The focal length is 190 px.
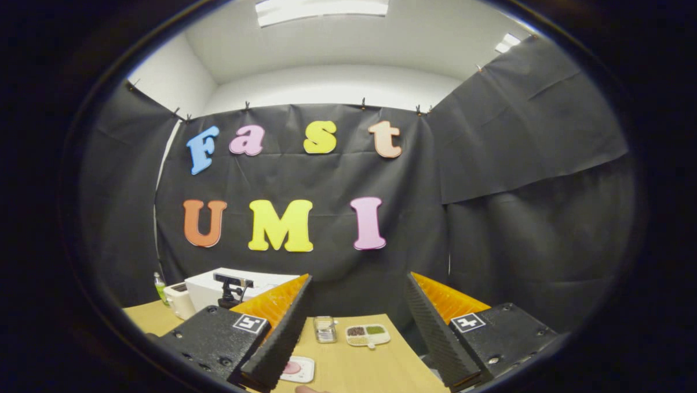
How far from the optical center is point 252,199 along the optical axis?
92.8 centimetres

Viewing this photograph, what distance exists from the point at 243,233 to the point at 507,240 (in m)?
1.302

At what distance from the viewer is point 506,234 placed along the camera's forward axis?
576mm

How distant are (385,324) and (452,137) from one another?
3.866ft

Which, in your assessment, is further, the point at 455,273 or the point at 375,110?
the point at 375,110

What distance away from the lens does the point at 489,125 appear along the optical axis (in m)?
0.648

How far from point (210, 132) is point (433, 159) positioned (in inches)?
57.11

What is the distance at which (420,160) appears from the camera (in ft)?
3.524

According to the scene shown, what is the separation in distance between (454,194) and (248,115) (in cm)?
138.5

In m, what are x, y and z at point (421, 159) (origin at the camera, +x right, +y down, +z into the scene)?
(0.454, -0.266, 1.076)

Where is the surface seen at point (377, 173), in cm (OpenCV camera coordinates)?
(16.3, -14.9, 103.2)

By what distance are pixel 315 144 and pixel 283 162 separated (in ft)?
0.724

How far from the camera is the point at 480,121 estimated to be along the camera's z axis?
27.72 inches

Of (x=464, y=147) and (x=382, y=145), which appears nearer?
(x=464, y=147)

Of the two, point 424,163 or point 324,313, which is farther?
point 424,163

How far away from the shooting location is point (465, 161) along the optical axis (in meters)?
0.840

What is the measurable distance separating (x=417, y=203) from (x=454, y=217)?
0.779 ft

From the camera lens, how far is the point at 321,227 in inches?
36.65

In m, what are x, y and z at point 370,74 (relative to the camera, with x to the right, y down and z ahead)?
(0.189, -1.256, 1.327)

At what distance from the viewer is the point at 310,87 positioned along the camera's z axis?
117.1 cm

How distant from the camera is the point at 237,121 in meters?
0.959
